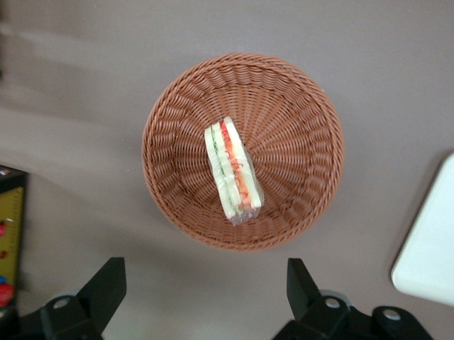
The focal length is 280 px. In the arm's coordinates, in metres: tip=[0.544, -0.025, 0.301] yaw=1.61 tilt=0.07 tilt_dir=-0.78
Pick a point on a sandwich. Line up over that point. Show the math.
Sandwich: pixel (232, 172)
Where the gripper would land: (226, 181)
Error right in the image: about 0.007 m
Error up in the image: about 0.011 m
Image right, in the arm's axes = (cos(yaw), sin(yaw)) = (cos(1.61), sin(1.61)) = (-0.039, 0.999)
Image up, in the arm's axes = (-sin(yaw), cos(yaw)) = (-0.999, -0.039)
Move = error right * image right + error up * image up = 0.007 * (-0.039, 0.999) + 0.011 * (-0.999, -0.039) = (-0.011, 0.007) m
Target = tip + move = (0.544, -0.025) + (-0.011, 0.007) = (0.533, -0.018) m
Distance to move = sqrt((-0.011)^2 + 0.007^2) = 0.013 m
Lined up before the move (within 0.02 m)? 0.013 < 0.02, so yes
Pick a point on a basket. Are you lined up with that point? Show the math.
Basket: pixel (297, 106)
Where the gripper would land: (226, 181)
Error right in the image: about 0.104 m
Error up in the image: about 0.095 m
Image right, in the arm's axes = (cos(yaw), sin(yaw)) = (cos(1.61), sin(1.61)) = (-0.039, 0.999)
Image up, in the arm's axes = (-sin(yaw), cos(yaw)) = (-0.999, -0.039)
Move = error right * image right + error up * image up = 0.104 * (-0.039, 0.999) + 0.095 * (-0.999, -0.039) = (-0.099, 0.100) m
Target = tip + move = (0.544, -0.025) + (-0.099, 0.100) = (0.445, 0.075) m
Distance to move = sqrt((-0.099)^2 + 0.100^2) = 0.141 m
Lined up (within 0.02 m)? 0.141 >= 0.02, so no
